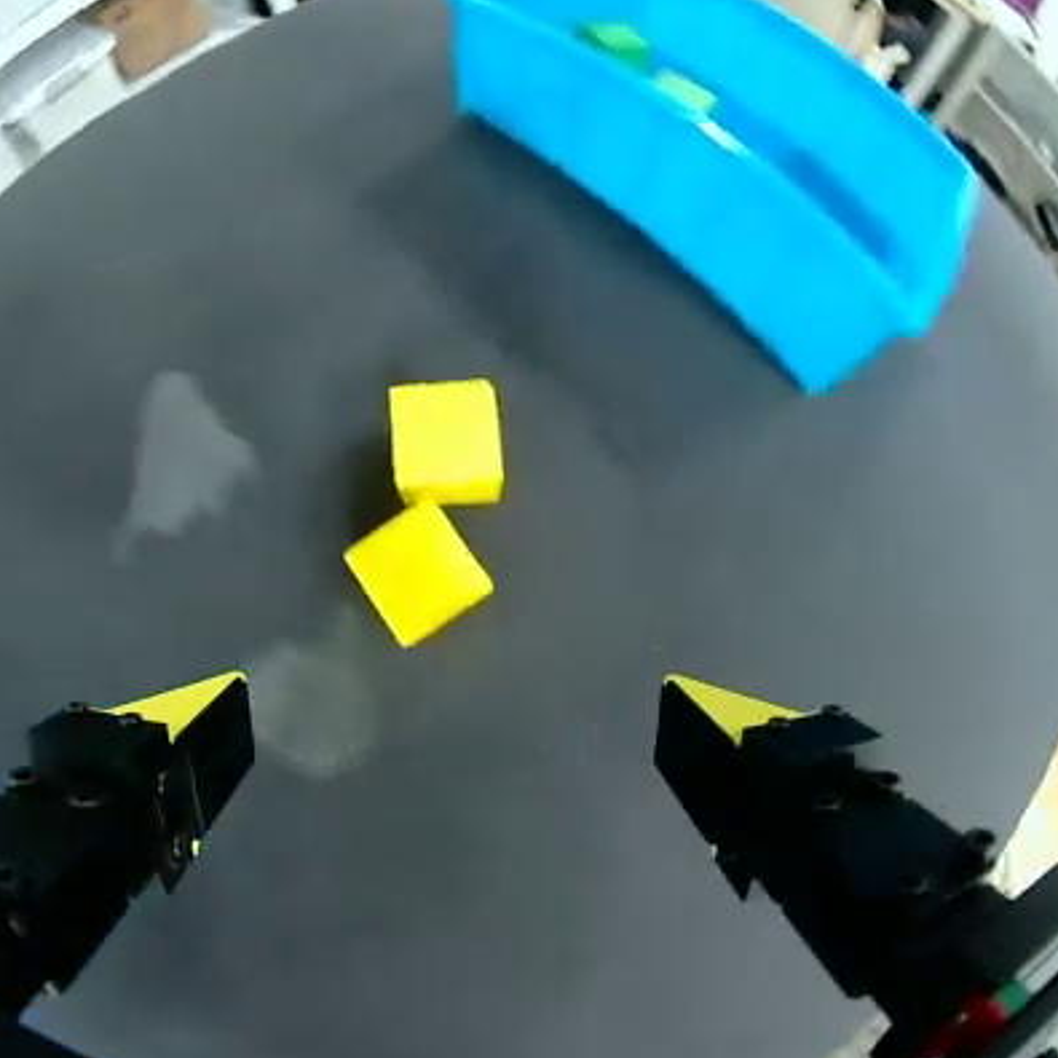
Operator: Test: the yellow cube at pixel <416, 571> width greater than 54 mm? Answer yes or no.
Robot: No.
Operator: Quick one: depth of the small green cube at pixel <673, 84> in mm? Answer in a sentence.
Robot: By my estimate, the small green cube at pixel <673, 84> is 210 mm from the camera.
